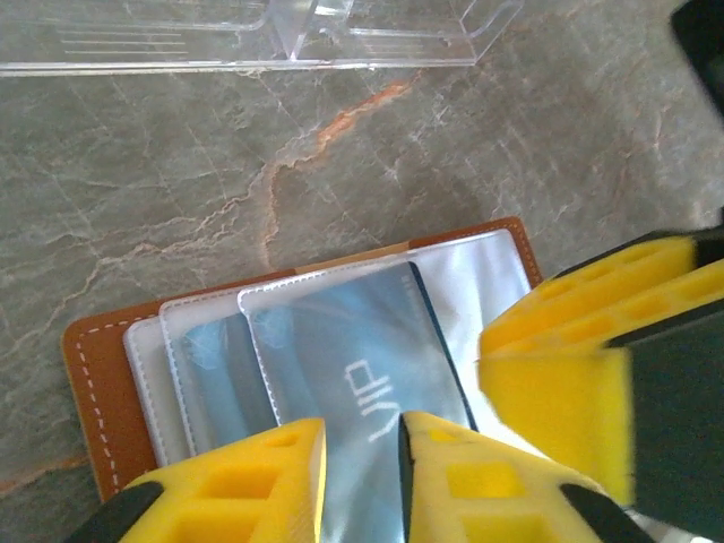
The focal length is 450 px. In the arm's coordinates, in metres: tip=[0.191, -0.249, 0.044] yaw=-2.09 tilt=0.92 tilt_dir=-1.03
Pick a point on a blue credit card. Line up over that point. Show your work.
Blue credit card: at (338, 362)
Where the gripper would land: (317, 434)
Error right in the picture ≈ 0.006 m
Error up in the picture ≈ 0.018 m
Picture right, in the arm's axes = (cos(yaw), sin(yaw)) = (cos(-2.09), sin(-2.09)) = (-0.496, -0.868)
Picture up, in the arm's axes = (-sin(yaw), cos(yaw)) = (0.868, -0.496)
Move = error right × picture right + error up × picture up = 0.006 × (-0.496, -0.868) + 0.018 × (0.868, -0.496) = (0.013, -0.014) m
Target = tip + move = (0.191, -0.249) + (0.013, -0.014) = (0.204, -0.263) m
Length of the move = √(0.013² + (-0.014)²) = 0.019 m
Lined up before moving (within 0.02 m)? 0.019 < 0.02, so yes
